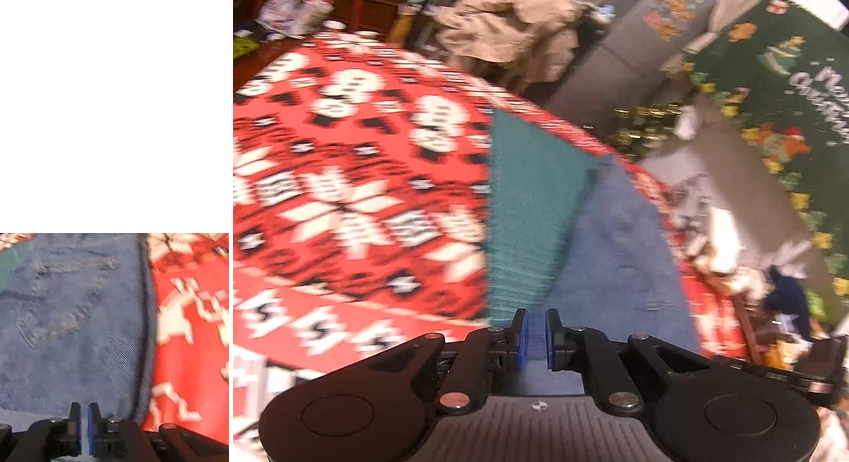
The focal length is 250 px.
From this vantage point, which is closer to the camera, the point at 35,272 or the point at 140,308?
the point at 140,308

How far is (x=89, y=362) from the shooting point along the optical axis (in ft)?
0.720

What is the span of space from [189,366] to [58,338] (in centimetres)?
13.1

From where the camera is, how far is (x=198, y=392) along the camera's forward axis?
0.186 m

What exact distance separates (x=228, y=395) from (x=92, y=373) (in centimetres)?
11.5

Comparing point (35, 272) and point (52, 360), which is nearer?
point (52, 360)

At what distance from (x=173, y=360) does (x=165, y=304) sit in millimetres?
65

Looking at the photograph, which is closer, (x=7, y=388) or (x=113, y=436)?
(x=113, y=436)

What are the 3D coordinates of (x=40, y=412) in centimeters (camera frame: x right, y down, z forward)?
(-6.6, 6.0, 21.5)

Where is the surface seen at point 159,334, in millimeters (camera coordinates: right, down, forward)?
(41, -12, 228)

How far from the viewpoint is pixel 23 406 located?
226mm

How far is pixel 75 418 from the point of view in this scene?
10.7 cm

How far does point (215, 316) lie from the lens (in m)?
0.215

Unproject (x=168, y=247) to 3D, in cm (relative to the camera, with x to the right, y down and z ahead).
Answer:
(7.1, -12.6, 29.6)

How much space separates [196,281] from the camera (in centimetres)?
24.7

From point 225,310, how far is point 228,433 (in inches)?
4.40

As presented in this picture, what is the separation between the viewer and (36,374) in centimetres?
23.8

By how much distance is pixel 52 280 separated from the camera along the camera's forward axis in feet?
0.999

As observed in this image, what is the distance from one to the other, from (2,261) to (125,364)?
0.411 meters

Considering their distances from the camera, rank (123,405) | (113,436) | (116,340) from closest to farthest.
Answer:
1. (113,436)
2. (123,405)
3. (116,340)

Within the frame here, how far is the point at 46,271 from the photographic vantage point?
0.317 meters

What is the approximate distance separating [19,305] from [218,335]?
24.4 centimetres

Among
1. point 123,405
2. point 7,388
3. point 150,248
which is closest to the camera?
point 123,405
